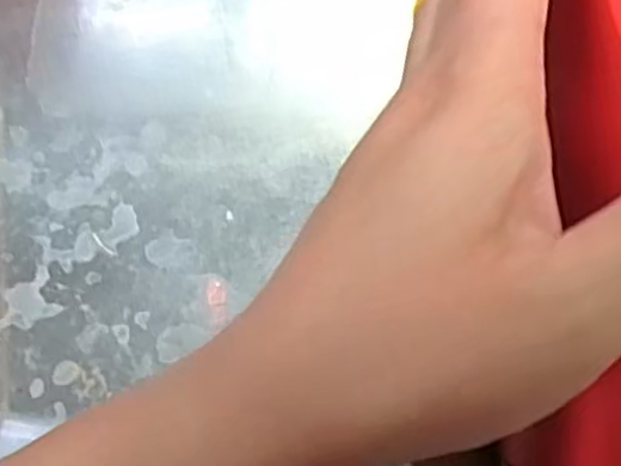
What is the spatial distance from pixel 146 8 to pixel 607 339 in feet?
0.803

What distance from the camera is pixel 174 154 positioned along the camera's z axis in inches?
12.24

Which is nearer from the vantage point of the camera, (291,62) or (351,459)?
(351,459)

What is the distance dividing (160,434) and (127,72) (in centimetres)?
19.6

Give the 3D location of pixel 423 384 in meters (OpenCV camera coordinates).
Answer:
(0.021, 0.029, 0.148)

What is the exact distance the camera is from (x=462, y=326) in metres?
0.146

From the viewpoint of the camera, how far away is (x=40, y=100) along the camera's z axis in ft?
1.046

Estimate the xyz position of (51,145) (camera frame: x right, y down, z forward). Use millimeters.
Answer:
(-104, -35, 314)

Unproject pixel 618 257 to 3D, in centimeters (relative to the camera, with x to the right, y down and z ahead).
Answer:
(5.3, 0.5, 14.4)

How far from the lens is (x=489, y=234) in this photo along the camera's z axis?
0.501 ft

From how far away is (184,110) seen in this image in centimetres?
31.5

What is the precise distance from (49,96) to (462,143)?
0.696 ft

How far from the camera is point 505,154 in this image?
15.8cm

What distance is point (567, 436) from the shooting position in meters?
0.200

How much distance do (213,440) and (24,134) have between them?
0.203 m

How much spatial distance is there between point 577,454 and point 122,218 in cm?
18.7

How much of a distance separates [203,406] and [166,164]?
0.550 feet

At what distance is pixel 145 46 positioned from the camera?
32.3cm

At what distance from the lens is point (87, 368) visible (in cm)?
29.1
